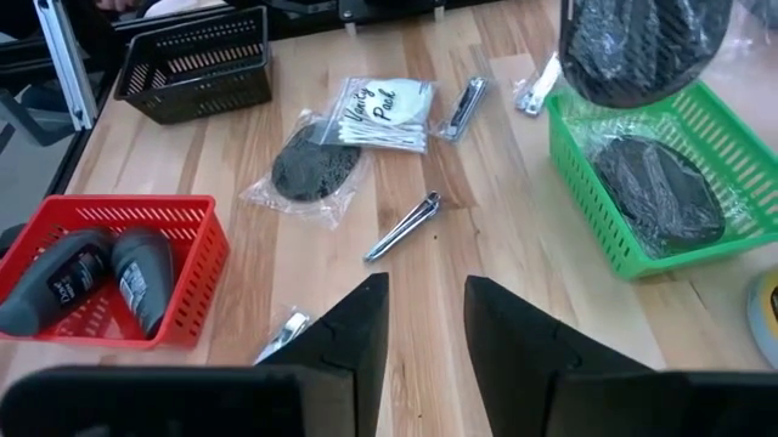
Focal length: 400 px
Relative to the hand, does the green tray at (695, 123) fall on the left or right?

right

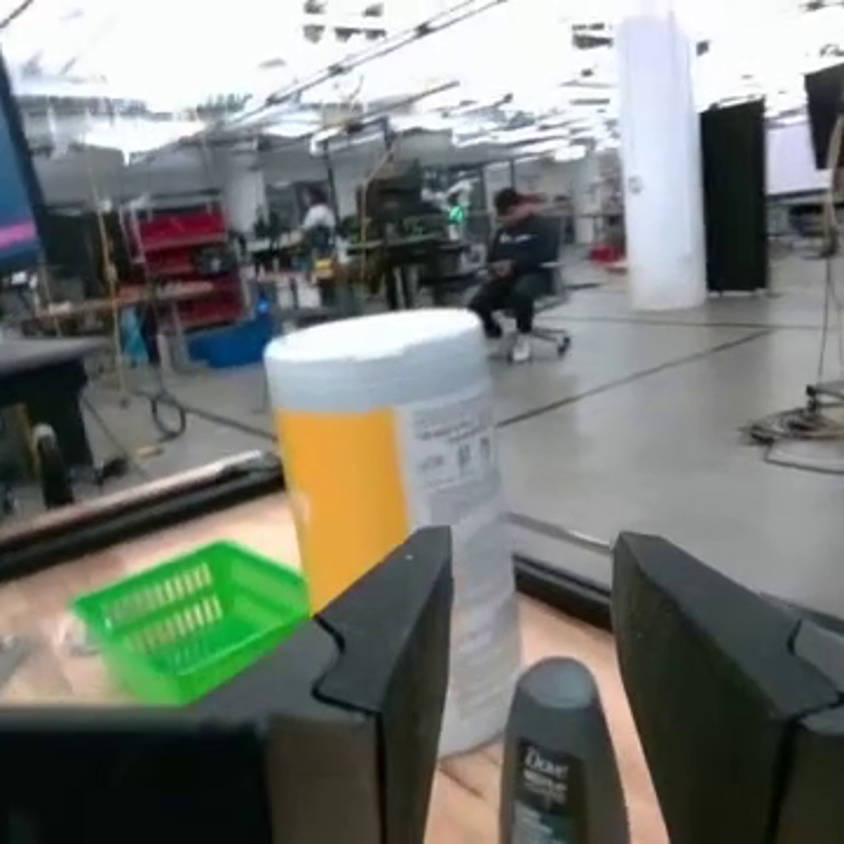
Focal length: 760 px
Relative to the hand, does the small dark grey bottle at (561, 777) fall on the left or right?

right

